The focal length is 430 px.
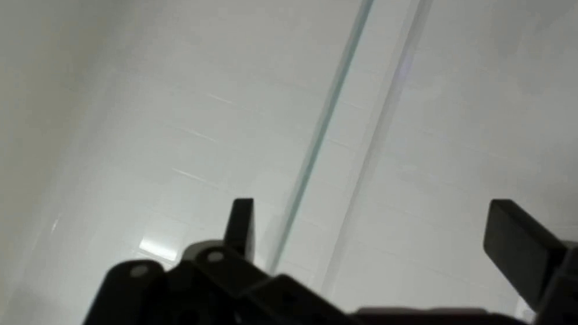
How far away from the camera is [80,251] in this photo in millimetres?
1151

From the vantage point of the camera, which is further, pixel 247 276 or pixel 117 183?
pixel 117 183

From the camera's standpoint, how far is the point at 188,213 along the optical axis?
45.71 inches

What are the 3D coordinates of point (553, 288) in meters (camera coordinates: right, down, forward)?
(0.061, 0.029, 0.097)

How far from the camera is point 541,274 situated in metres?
0.128

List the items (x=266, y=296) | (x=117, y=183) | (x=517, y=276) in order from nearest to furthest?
(x=266, y=296) < (x=517, y=276) < (x=117, y=183)

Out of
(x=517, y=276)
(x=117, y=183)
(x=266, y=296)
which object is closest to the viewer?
(x=266, y=296)

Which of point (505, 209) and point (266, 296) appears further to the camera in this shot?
point (505, 209)

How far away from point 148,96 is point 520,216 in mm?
1151

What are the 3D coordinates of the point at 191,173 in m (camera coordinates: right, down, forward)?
(-0.264, 0.029, 1.166)

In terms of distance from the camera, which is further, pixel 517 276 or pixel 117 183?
pixel 117 183

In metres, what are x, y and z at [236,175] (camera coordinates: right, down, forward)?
(-0.142, 0.034, 1.165)

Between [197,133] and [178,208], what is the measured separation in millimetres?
209

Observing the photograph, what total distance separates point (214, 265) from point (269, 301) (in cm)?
2.6

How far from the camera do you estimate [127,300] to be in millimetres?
97

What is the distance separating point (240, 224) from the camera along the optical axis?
0.137m

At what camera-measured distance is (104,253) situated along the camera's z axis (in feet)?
3.783

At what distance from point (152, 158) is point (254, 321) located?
3.728 feet

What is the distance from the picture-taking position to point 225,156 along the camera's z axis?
1168mm

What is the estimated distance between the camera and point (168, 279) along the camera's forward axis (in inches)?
4.46

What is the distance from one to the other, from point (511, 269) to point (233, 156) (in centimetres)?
104.8

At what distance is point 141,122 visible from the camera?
1174 millimetres
